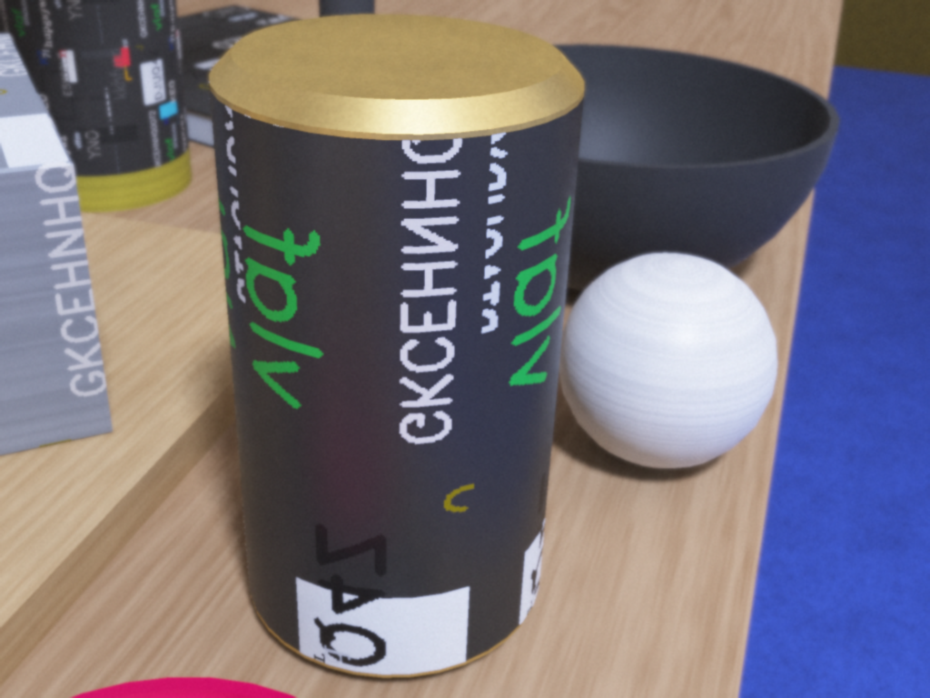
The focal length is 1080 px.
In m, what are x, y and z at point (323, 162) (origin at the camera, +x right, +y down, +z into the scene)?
(-0.022, -0.029, 0.167)

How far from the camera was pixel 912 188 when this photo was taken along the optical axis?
8.356ft

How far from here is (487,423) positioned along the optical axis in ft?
0.642

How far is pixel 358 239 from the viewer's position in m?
0.172

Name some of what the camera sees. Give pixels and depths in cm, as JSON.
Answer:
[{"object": "ball", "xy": [667, 360], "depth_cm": 25.9}]

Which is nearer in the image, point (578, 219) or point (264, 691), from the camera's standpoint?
point (264, 691)

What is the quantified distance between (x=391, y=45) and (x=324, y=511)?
8.6 cm

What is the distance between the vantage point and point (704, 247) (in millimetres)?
342

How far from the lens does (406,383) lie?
0.609ft

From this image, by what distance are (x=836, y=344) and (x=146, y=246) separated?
1.668 m

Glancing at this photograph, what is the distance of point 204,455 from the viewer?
291 mm

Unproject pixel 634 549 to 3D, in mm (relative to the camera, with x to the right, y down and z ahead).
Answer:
(41, 49, 264)

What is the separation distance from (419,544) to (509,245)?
0.061 m

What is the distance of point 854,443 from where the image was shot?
1601mm

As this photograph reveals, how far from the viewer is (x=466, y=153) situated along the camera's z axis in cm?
16.7

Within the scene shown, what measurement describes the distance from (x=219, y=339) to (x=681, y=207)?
0.471 feet

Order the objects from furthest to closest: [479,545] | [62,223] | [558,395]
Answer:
[558,395], [62,223], [479,545]

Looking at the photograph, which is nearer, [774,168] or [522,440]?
[522,440]
